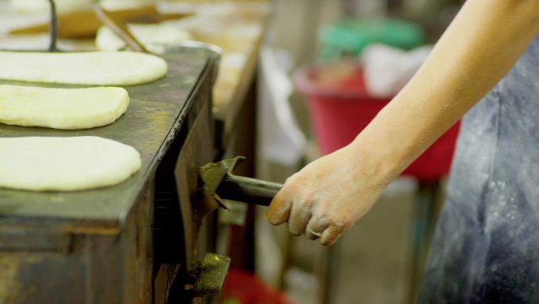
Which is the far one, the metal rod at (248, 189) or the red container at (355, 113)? red container
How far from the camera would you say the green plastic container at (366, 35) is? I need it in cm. 307.2
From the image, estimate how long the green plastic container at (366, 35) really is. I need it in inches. 12.6
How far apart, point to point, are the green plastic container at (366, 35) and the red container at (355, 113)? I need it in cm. 109.0
